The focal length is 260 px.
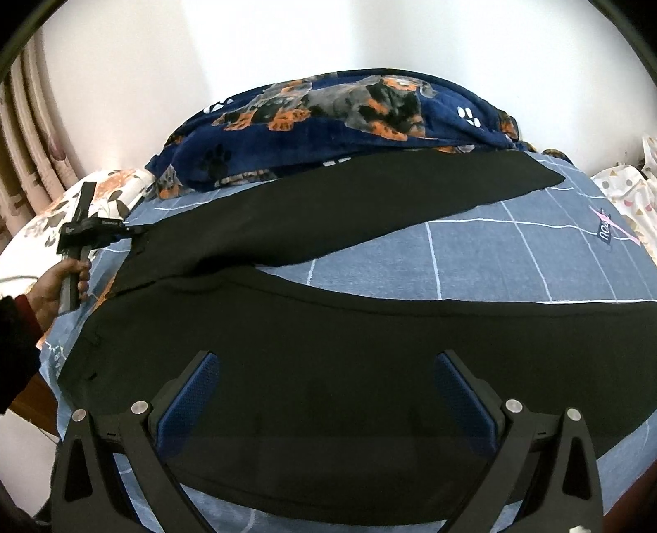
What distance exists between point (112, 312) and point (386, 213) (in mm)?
383

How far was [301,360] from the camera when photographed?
18.2cm

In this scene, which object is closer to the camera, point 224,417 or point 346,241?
point 224,417

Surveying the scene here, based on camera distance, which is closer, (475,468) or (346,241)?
(475,468)

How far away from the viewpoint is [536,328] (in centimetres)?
16.0

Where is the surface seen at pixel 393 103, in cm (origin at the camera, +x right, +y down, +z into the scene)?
(11.2, -28.2, 36.2)

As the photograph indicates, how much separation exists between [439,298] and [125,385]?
0.318 m

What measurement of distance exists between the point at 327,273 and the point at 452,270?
12.5cm

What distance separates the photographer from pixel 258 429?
146mm

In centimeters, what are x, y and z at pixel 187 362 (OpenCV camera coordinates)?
(-12.4, 8.3, 18.7)

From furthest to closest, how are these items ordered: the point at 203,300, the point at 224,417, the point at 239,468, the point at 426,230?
the point at 426,230 → the point at 203,300 → the point at 224,417 → the point at 239,468

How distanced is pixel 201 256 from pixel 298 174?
218mm

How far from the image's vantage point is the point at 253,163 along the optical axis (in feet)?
1.398

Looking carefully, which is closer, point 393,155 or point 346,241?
point 346,241

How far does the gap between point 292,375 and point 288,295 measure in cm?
7.6

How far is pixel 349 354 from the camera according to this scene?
182 mm

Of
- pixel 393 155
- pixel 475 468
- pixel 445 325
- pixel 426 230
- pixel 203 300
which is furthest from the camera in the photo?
pixel 393 155

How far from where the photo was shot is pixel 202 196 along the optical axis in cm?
46.5

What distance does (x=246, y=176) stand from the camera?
44.0cm

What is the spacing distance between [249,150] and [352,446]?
0.463 m

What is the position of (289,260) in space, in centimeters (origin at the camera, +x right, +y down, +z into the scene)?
(-4.1, -0.7, 27.0)

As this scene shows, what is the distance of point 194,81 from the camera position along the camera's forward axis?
0.460m

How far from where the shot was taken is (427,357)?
169mm
